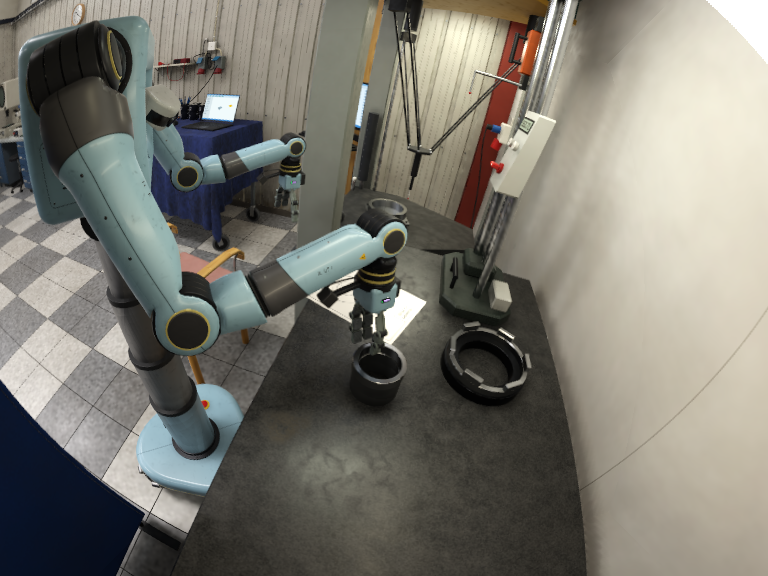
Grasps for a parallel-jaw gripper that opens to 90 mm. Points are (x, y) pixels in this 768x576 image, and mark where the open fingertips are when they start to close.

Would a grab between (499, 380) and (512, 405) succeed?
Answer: No

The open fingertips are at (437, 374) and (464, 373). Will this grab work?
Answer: Yes

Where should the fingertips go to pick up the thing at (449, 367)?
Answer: [[492, 385], [518, 399]]

